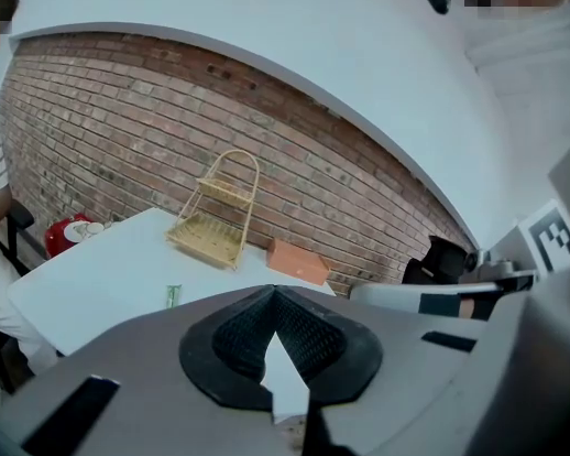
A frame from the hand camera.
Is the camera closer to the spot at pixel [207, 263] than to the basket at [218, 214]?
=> Yes.
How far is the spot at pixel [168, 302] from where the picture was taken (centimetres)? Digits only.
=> 27.4
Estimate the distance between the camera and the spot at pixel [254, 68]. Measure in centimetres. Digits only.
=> 48.9
